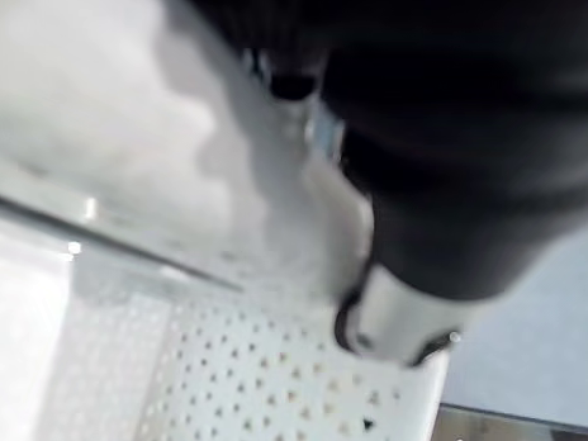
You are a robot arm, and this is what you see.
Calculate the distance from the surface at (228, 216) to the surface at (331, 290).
41 mm
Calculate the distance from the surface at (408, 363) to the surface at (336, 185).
48 mm
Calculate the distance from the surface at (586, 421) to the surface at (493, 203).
808 mm
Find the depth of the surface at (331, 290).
95 mm
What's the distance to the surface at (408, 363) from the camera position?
94 mm
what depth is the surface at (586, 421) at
639 mm
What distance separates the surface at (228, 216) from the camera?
64 mm
